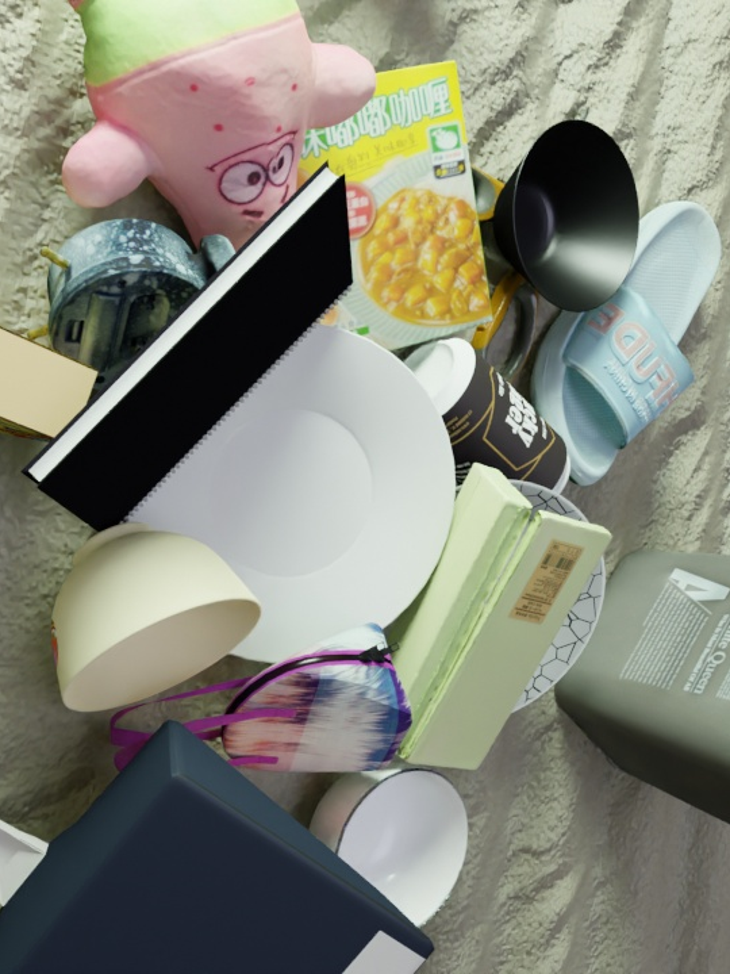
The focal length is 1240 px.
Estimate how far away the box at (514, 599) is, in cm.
79.7
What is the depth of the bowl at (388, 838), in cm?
82.4
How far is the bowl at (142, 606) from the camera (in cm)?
68.7
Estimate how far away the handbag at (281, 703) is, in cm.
73.6
